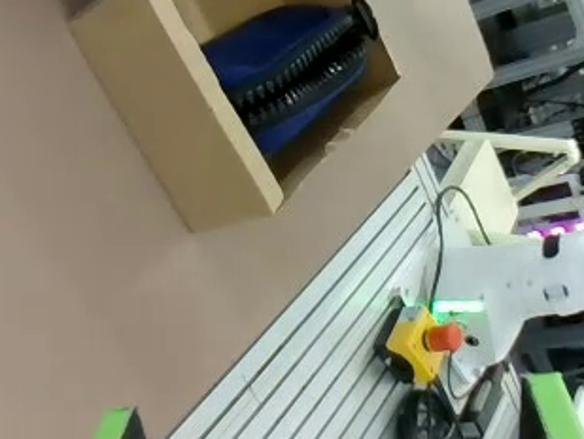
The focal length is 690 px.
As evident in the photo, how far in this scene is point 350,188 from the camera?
67.8cm

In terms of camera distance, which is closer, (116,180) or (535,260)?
(116,180)

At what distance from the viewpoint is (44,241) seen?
0.417 meters

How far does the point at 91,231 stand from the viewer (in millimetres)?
446

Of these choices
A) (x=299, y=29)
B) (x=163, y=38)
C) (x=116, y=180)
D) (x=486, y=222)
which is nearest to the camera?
(x=163, y=38)

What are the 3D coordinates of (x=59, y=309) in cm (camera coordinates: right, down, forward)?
(-14.9, 5.7, 41.8)

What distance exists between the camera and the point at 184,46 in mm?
416

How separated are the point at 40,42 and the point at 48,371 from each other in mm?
216

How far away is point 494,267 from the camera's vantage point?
0.955 meters

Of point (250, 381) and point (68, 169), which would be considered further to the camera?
point (250, 381)

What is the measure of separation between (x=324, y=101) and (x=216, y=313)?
7.14 inches

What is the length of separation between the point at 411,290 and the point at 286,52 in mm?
582

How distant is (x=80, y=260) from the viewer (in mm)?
435

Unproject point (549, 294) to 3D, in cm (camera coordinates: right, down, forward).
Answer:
(35.8, 10.5, 90.4)

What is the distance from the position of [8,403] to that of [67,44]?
0.793 feet

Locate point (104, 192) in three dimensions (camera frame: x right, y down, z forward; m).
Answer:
(-0.129, -0.019, 0.459)

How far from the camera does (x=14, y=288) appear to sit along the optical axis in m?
0.395

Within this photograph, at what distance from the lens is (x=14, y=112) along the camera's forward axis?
0.412m

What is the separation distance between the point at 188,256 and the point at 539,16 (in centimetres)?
261.2

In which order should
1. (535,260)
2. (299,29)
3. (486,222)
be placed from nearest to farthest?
(299,29) < (535,260) < (486,222)

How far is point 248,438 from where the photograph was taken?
707 mm

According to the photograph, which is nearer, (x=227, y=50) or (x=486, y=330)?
(x=227, y=50)

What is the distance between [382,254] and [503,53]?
2.039 metres
